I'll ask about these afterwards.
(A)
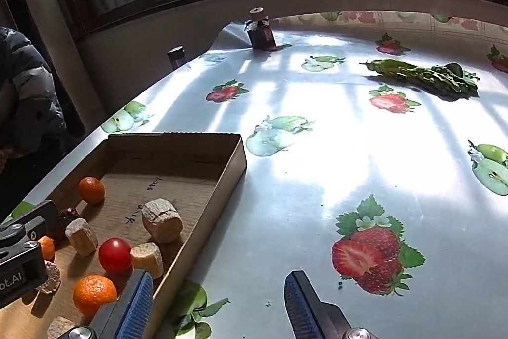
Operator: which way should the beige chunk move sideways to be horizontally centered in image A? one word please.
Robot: right
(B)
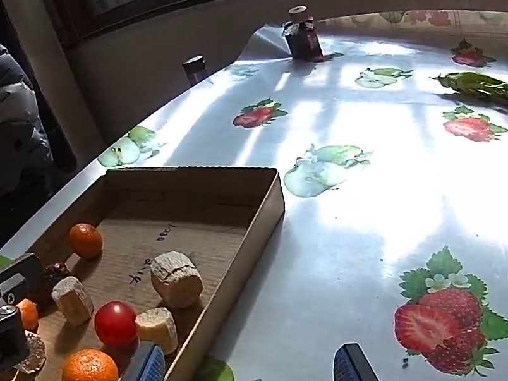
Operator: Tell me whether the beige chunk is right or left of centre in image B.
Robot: left
